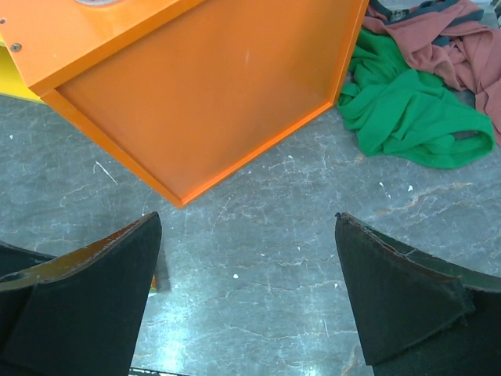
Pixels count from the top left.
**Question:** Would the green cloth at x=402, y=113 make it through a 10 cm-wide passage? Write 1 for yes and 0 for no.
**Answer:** 0

